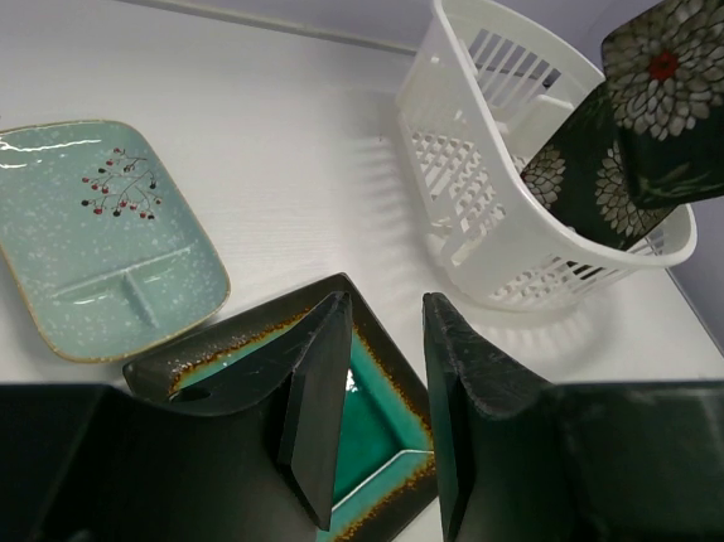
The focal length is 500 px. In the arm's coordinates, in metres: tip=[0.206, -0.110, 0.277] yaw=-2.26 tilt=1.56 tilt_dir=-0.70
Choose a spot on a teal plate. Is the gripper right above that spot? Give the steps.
Teal plate: pixel (105, 246)
Spot straight below the gripper: (225, 483)
Gap right in the picture: about -0.125 m
Gap up in the picture: about 0.153 m
Picture right, in the arm's axes = (cos(yaw), sin(yaw)) = (cos(-2.26), sin(-2.26)) = (-0.636, -0.772)
Picture up, in the arm's axes = (-sin(yaw), cos(yaw)) = (0.772, -0.636)
Move = gap right * picture right + gap up * picture up = -0.125 * (-0.636, -0.772) + 0.153 * (0.772, -0.636) = (0.198, -0.001) m
Goal = tip + move = (0.206, -0.110) + (0.198, -0.001) = (0.404, -0.111) m
Length of the move = sqrt(0.198^2 + (-0.001)^2) = 0.198 m
Lined up (within 0.02 m)? 0.198 >= 0.02, so no
